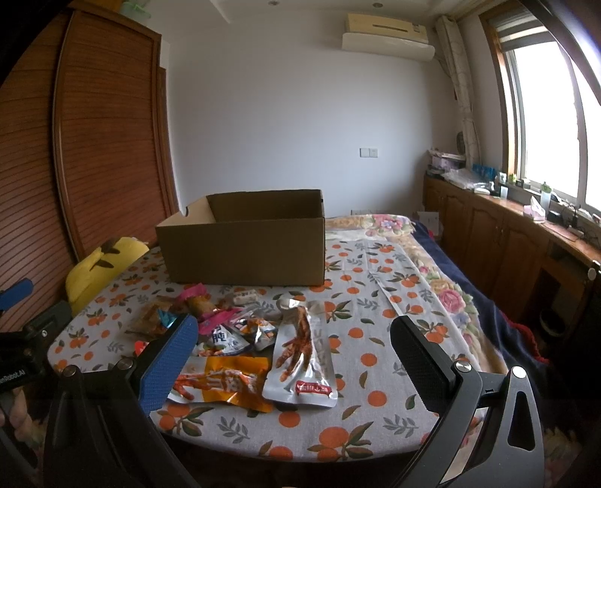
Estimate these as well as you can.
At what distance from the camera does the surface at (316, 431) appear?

roughly 0.168m

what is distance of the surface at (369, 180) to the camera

roughly 2.064m

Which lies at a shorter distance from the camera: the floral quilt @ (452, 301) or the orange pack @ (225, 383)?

the orange pack

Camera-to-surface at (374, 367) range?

roughly 0.235m

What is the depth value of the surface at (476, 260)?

roughly 1.255m

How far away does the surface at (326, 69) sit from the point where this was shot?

roughly 1.641m

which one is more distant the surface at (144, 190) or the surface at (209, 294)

the surface at (144, 190)

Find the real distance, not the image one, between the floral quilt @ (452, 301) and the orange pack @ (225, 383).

roughly 0.792m

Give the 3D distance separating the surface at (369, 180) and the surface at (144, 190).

roughly 1.877m

